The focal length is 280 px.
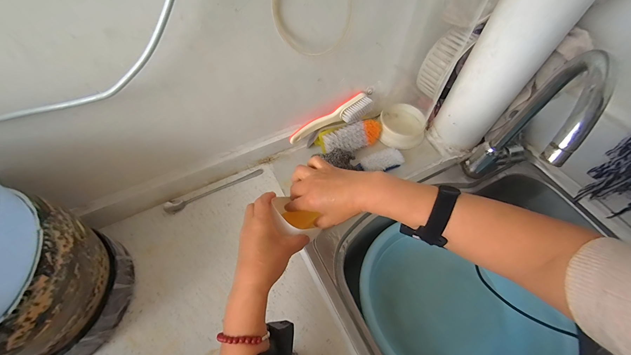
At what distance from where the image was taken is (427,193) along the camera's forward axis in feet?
1.096

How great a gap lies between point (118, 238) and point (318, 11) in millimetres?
518

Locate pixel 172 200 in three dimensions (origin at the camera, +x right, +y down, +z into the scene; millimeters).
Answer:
(-272, 45, 529)

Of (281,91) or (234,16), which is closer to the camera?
(234,16)

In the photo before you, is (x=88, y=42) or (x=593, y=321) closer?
(x=593, y=321)

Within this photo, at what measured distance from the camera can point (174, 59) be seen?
1.229 feet

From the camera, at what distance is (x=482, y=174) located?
0.602 meters

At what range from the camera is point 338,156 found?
532mm

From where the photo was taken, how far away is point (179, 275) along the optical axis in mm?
472

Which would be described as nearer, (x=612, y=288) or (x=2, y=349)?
(x=612, y=288)

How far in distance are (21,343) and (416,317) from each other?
616mm

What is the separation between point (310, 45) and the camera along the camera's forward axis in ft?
1.471

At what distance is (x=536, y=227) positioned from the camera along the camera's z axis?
281mm

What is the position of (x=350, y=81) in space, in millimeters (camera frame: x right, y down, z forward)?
(73, -198, 573)

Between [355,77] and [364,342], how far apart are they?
479 mm

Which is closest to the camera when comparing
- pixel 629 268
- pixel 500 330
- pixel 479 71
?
pixel 629 268

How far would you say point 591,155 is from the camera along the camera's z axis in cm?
53.7

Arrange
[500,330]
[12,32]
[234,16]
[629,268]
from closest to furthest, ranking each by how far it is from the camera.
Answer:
[629,268] → [12,32] → [234,16] → [500,330]

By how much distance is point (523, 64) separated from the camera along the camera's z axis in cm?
45.5

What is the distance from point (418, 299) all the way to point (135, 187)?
0.608m

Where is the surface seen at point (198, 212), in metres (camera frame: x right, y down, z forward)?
(-0.226, 0.067, 0.535)

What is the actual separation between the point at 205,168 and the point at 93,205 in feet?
0.632

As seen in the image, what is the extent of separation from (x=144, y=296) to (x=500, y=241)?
20.52 inches
